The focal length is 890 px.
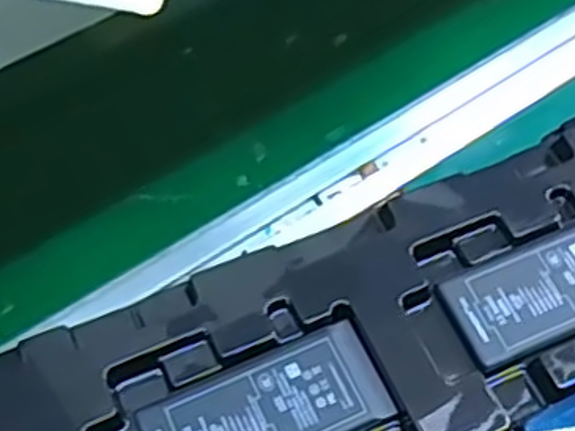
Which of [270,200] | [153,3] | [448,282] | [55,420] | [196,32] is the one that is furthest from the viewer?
[196,32]

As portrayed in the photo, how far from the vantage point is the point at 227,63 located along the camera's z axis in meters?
0.565

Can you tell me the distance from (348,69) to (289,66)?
0.041 metres

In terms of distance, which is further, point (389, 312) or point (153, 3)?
point (389, 312)

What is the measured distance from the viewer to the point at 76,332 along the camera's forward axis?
0.301 meters

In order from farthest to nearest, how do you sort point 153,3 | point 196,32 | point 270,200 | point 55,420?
point 196,32 → point 270,200 → point 55,420 → point 153,3

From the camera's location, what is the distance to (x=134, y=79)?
54.4 cm

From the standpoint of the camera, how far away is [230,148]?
0.545m

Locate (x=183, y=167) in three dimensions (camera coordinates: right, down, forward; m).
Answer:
(-0.063, -0.029, 0.544)

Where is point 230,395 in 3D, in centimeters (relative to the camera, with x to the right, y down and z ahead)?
(-1.8, 5.9, 29.0)

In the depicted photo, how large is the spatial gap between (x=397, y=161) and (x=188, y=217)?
0.127m

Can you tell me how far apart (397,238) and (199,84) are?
0.274m

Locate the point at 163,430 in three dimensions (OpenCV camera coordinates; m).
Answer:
(-0.040, 0.068, 0.284)

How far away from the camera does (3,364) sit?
293 millimetres

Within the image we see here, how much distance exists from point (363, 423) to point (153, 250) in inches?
9.60

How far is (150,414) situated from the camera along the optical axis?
287 mm

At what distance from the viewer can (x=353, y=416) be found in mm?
285

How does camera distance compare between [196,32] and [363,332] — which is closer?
[363,332]

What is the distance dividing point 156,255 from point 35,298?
0.067 meters

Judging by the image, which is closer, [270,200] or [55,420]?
[55,420]

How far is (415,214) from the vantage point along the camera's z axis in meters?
0.322

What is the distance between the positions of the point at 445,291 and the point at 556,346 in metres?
0.042

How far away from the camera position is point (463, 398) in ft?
0.935
